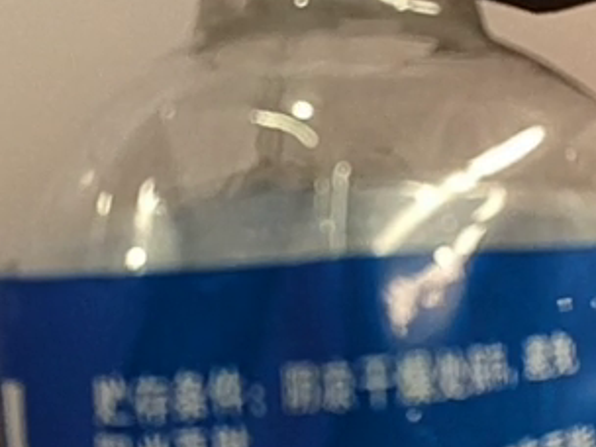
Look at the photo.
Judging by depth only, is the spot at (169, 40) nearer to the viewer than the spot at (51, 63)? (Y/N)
N.
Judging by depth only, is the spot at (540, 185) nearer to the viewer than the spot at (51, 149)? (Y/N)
Y.
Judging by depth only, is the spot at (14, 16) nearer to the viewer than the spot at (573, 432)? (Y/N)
N.
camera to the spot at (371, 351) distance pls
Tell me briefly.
About 0.044 m.
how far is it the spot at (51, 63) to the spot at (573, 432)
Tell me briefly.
Roughly 0.670 m in a straight line.
